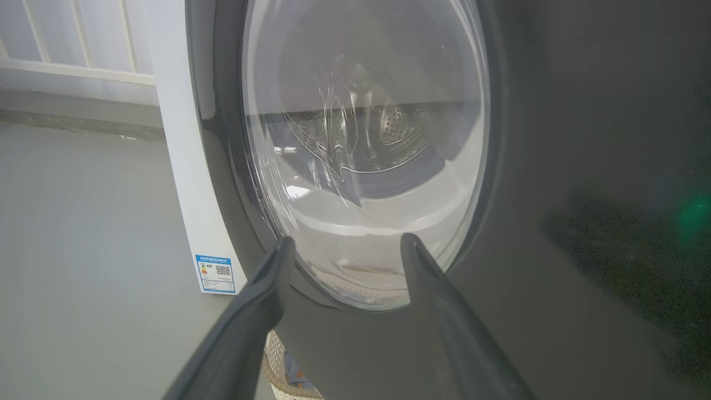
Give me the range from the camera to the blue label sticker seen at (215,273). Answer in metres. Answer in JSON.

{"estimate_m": 0.537}

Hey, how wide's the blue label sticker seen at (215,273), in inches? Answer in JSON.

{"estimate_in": 2.8}

